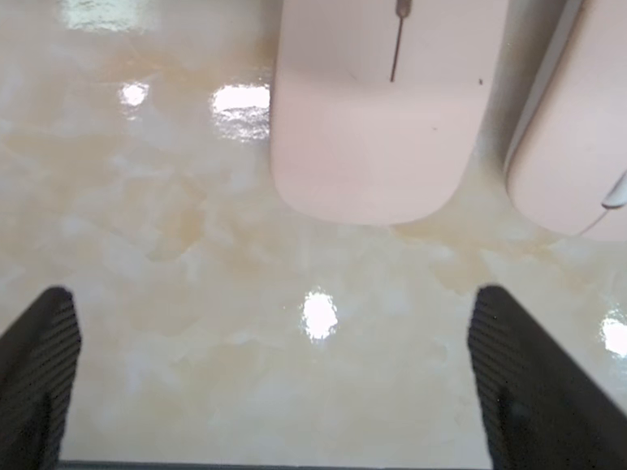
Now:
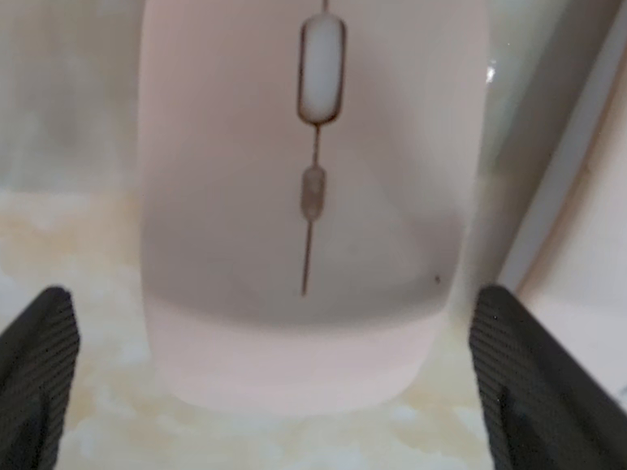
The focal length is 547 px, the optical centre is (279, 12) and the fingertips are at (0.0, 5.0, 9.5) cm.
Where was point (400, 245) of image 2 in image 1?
[458, 51]
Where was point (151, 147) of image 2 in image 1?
out of view
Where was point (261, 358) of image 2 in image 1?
[357, 135]
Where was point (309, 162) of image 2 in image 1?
out of view
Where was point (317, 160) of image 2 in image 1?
out of view
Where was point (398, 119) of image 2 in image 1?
out of view
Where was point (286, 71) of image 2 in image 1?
out of view
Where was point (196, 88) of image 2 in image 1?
out of view
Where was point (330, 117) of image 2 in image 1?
out of view
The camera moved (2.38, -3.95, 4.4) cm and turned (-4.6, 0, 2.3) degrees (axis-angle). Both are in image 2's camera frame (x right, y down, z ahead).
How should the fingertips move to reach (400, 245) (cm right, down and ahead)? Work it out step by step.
Match in image 1: (458, 51)
Lens distortion: small
With the camera's turn undone = (458, 51) rotated by (4.6, 0, -2.3) degrees = (458, 0)
Parallax in y = 0 - 245 = -245 px
Pixels from centre = 0 - 12 = -12 px
Depth = (focal length · move down - pixels from centre · move ahead) / parallax = (547 · (-3.95) - (-12) · 4.4) / (-245) = (-2160.65 - (-52.8)) / (-245) = -2107.85 / (-245) = 8.6 cm
Right of the camera ≈ 1.9 cm
Down from the camera ≈ 3.4 cm
From the fingertips = (right, down, depth) - fingertips = (1.9, 3.4, 8.6) - (0.0, 5.0, 9.5) = (1.9, -1.6, -0.9) cm
Between the fingers? no
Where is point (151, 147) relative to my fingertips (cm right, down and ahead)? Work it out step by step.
Match in image 1: out of view, so can't triangulate
Depth ≈ 8.3 cm
Right of the camera = (x - centre x) · depth / focal length = (151 - 279) · 8.3 / 547 = -1.9 cm
Down from the camera = (y - centre y) · depth / focal length = (147 - 12) · 8.3 / 547 = 2.0 cm
From the fingertips = (right, down, depth) - fingertips = (-1.9, 2.0, 8.3) - (0.0, 5.0, 9.5) = (-1.9, -3.0, -1.2) cm
Between the fingers? no
